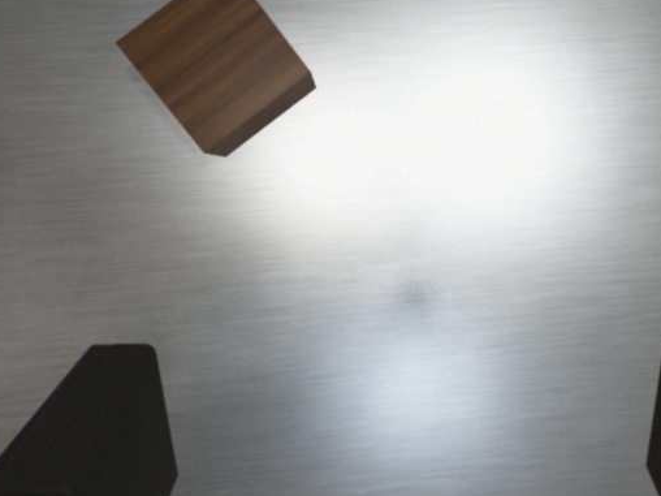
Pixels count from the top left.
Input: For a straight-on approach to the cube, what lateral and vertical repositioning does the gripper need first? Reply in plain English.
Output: In the plane normal to the approach direction, the tool must move to align with the cube by 2 in to the left and 1 in up.
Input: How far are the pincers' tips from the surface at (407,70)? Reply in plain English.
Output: The Euclidean distance from the gripper fingertips to the surface at (407,70) is 6 in.
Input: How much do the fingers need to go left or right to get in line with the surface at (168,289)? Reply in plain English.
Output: To line the gripper up with the surface at (168,289), it needs to move 3 in to the left.
